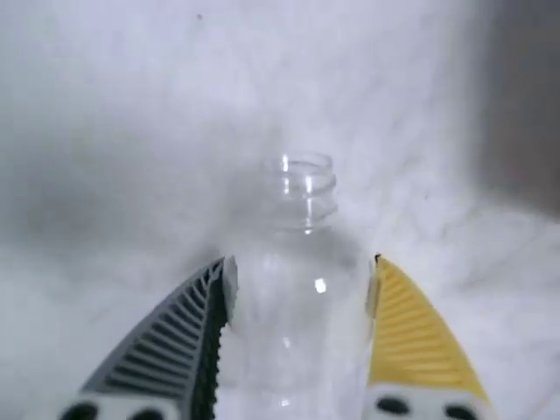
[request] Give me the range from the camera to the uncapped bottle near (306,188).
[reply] Around 11.6 centimeters.
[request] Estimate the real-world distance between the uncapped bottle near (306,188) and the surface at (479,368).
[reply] Roughly 10.5 centimeters in a straight line.
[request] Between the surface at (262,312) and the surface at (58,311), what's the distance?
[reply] It comes to 6.9 centimeters.
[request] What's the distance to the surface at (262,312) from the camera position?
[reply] The camera is 13.2 centimeters from the surface at (262,312).
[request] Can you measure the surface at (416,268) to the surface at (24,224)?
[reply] Straight line: 12.3 centimeters.
